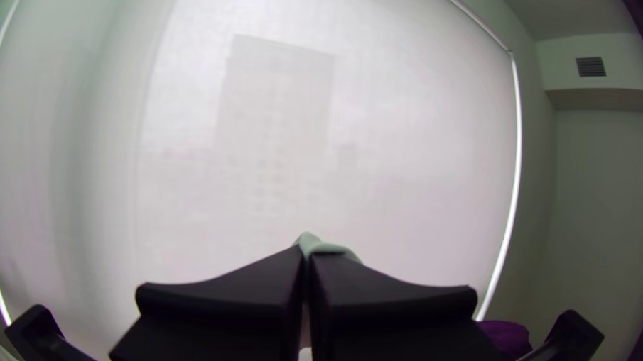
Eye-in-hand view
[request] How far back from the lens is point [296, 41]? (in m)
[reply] 0.43 m
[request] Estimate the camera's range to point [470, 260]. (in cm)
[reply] 73 cm
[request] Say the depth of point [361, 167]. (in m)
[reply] 0.51 m
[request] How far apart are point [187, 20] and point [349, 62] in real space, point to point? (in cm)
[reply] 35 cm
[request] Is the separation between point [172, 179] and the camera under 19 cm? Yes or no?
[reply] no
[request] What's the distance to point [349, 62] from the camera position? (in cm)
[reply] 48 cm
